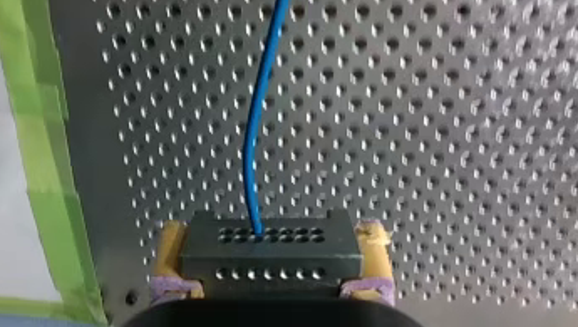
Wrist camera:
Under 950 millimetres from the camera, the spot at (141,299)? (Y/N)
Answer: Y.
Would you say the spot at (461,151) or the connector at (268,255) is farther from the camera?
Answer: The spot at (461,151) is farther.
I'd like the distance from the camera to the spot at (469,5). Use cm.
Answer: Maybe 30.9 centimetres.
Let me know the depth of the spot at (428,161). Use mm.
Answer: About 367 millimetres.
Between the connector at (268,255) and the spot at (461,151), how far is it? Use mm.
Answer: I'd say 282 millimetres.
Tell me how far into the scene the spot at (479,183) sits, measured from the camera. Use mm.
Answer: The depth is 373 millimetres.
